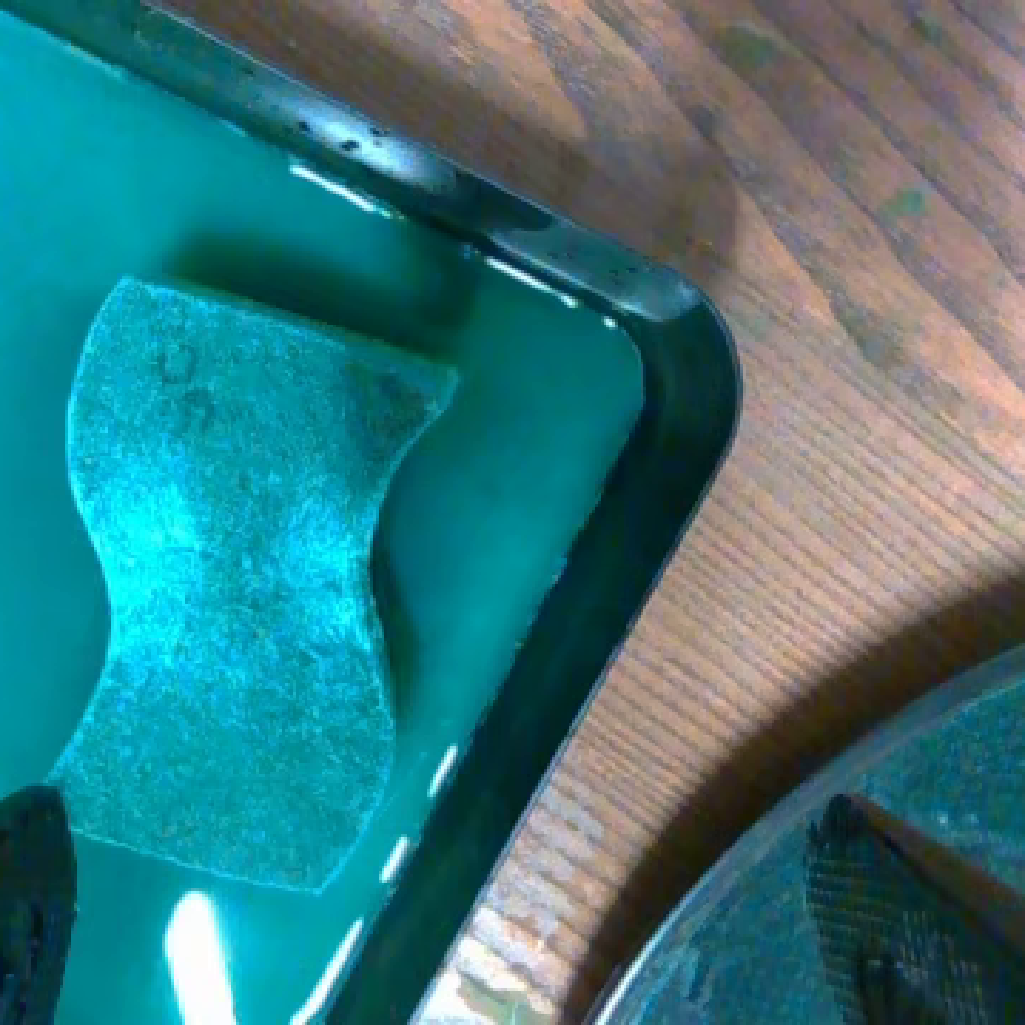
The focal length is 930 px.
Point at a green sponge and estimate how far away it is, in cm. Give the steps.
Location: (240, 610)
Edges: (183, 867), (275, 311)
Span in pixels = √((275 - 183)² + (867 - 311)²) = 564 px
Real span ≈ 11.4 cm
Distance = focal length · real span / span in pixels = 930 · 11.4 / 564 = 18.8 cm
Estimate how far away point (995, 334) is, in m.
0.21
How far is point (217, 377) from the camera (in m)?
0.17
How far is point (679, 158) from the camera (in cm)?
19.8
